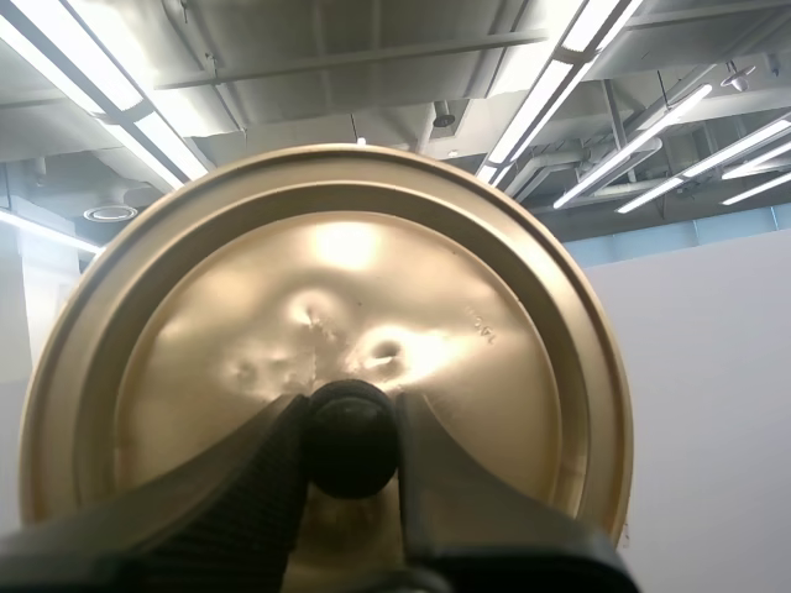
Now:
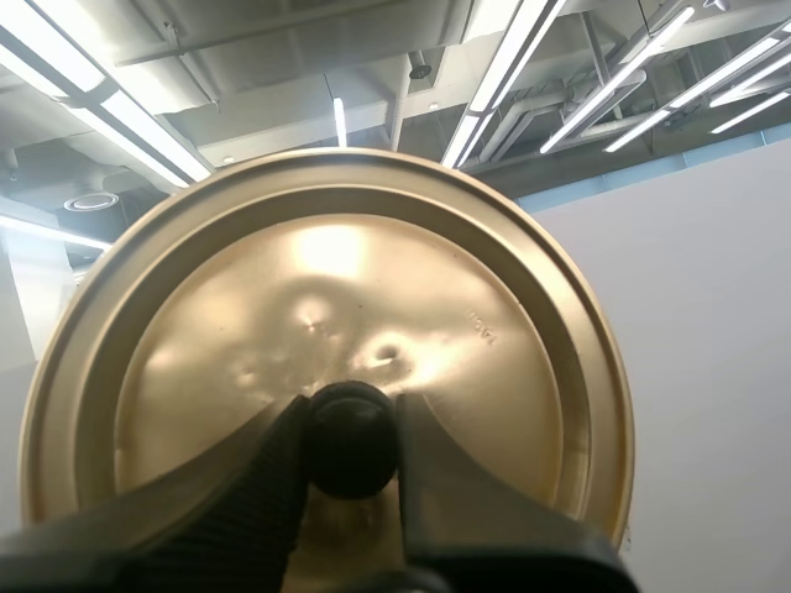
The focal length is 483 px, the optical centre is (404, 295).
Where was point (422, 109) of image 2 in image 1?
[441, 155]
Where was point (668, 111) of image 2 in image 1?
[681, 180]
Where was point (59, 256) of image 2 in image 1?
[71, 262]
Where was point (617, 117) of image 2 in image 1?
[631, 181]
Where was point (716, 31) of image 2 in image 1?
[732, 108]
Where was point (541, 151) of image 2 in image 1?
[555, 206]
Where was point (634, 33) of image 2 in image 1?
[652, 104]
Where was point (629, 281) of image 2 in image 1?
[641, 350]
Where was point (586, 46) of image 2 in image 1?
[605, 111]
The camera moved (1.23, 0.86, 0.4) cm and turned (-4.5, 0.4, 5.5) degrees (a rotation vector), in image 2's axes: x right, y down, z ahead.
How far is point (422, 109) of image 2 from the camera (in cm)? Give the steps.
In image 1: (441, 155)
Lens distortion: small
Without the rotation = (441, 155) rotated by (4.5, -0.4, -5.5) degrees = (423, 110)
Parallax in x = 423 - 422 = 1 px, too small to triangulate
Estimated depth ≈ 360.9 cm
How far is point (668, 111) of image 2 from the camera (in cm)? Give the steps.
In image 1: (681, 180)
Lens distortion: small
Without the rotation = (681, 180) rotated by (4.5, -0.4, -5.5) degrees = (669, 113)
Parallax in y = 113 - 111 = 2 px, too small to triangulate
Estimated depth ≈ 436.0 cm
